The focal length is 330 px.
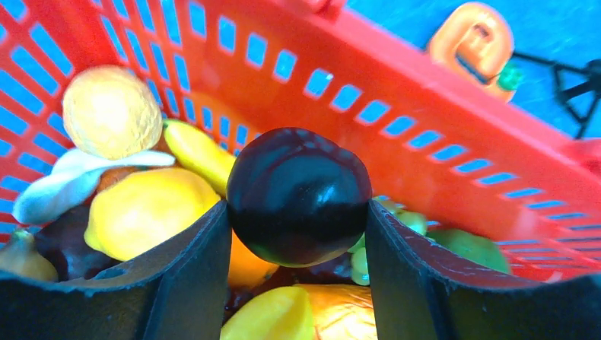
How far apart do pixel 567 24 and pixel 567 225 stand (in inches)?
19.57

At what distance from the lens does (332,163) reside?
0.430 feet

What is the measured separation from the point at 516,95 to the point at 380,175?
0.36m

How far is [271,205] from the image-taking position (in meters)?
0.12

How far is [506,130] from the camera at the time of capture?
141 mm

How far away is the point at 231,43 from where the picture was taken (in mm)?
162

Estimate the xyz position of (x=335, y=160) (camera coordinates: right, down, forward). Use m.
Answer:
(0.014, -0.004, 0.132)

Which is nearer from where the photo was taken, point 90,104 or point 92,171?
point 90,104

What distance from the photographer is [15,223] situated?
0.22 m

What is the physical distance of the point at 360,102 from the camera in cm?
16.3

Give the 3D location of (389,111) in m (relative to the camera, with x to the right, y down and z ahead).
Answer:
(0.043, -0.029, 0.161)

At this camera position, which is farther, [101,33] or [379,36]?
[101,33]

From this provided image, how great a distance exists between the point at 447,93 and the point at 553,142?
0.178ft

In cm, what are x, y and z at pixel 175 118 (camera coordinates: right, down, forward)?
(-10.5, -4.3, 27.5)

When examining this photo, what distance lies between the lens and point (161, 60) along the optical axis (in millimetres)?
203

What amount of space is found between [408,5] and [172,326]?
48.8 cm

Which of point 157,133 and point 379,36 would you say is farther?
point 157,133

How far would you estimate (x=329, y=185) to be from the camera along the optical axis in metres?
0.13

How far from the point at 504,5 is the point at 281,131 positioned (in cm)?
52.8

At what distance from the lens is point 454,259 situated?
82 mm

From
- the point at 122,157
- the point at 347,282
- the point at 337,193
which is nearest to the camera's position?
the point at 337,193

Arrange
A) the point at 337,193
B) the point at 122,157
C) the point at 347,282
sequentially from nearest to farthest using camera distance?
1. the point at 337,193
2. the point at 122,157
3. the point at 347,282

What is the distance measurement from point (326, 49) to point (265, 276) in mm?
189
